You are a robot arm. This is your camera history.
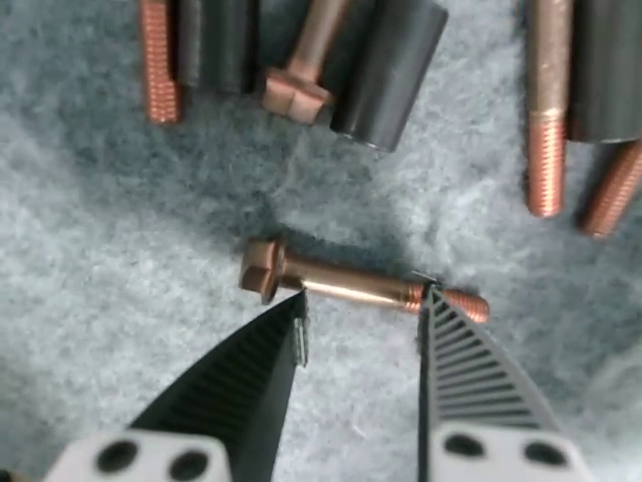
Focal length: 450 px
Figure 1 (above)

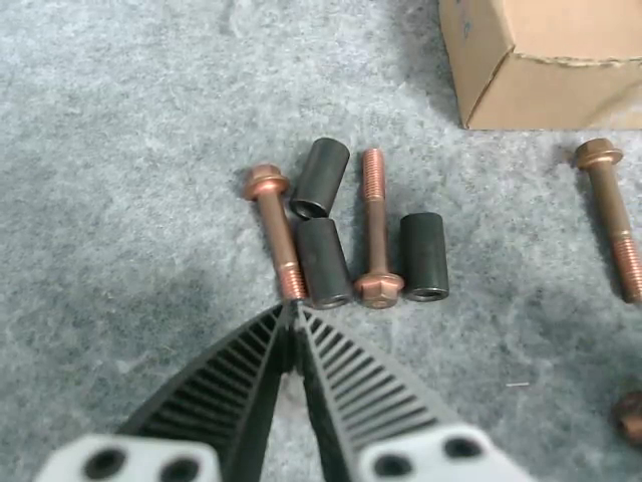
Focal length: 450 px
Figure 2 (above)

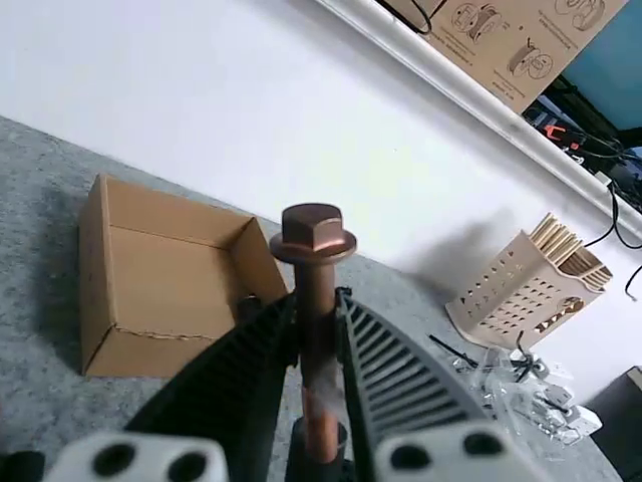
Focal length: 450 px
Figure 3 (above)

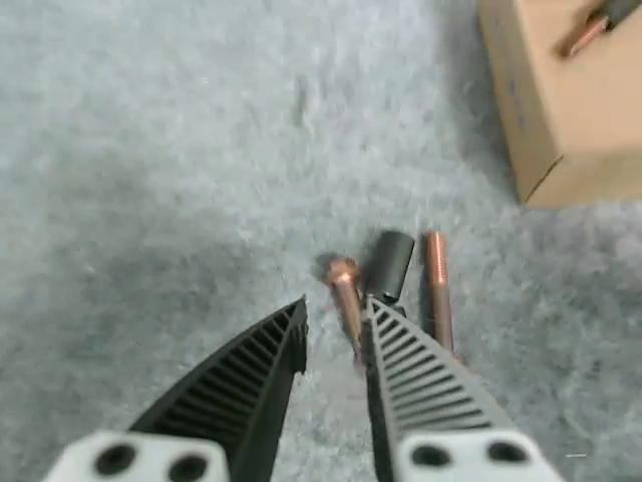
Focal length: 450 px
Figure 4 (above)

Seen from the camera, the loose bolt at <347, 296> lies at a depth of 222 mm.
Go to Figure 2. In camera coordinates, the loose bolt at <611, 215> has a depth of 199 mm.
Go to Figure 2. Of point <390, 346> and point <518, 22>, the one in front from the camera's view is point <390, 346>.
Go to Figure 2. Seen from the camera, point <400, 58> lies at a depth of 239 mm.
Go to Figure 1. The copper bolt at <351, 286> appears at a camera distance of 132 mm.
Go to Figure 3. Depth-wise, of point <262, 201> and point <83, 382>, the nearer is point <83, 382>.
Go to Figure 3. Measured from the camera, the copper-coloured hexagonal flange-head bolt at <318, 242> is 111 mm away.
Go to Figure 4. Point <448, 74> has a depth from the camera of 280 mm.
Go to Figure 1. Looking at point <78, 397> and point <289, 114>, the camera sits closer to point <289, 114>.
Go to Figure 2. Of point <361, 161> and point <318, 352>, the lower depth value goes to point <318, 352>.
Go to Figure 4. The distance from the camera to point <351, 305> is 220 mm.
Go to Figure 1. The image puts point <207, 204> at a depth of 125 mm.
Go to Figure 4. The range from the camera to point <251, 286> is 237 mm.
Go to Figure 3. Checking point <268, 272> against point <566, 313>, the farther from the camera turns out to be point <566, 313>.
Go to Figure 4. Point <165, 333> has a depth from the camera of 231 mm.
